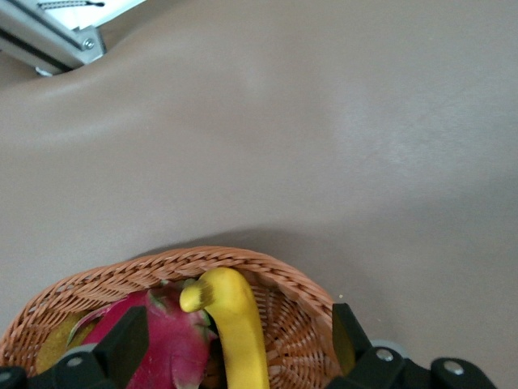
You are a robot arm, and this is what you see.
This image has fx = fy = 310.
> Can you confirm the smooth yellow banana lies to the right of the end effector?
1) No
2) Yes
1)
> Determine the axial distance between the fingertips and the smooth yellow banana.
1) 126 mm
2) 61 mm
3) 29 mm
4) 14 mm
2)
